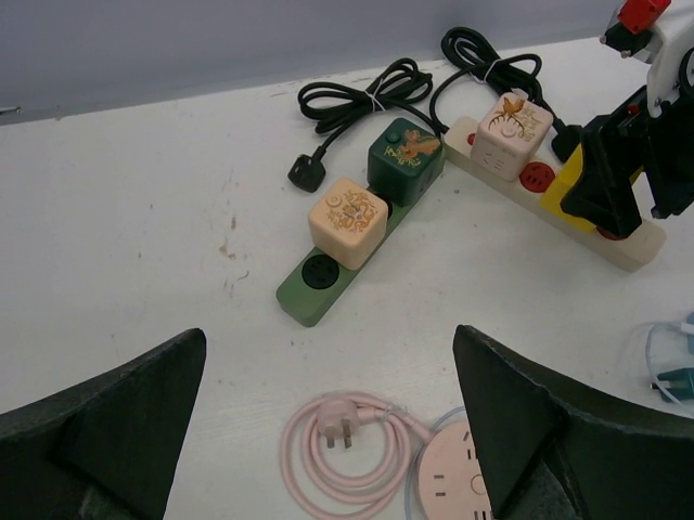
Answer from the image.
Could you check if pixel x=85, y=251 is closer to the camera than 30 cm? Reply YES or NO.

NO

If you measured from the camera, would pixel x=487, y=171 or pixel x=593, y=72 be closer?

pixel x=487, y=171

Along the viewing direction, how far away is pixel x=60, y=46 (cm)?

49.6

Please tell me the depth of pixel x=524, y=139 as seen from the camera. I need it in cm.

40.5

What distance separates pixel x=500, y=167 from the camera (cm)?

44.1

What's the camera depth reading for pixel x=9, y=207 (cm)?

49.4

I need the actual distance from pixel x=85, y=251 to pixel x=9, y=207, not the on-screen one. I need it in cm.

12.3

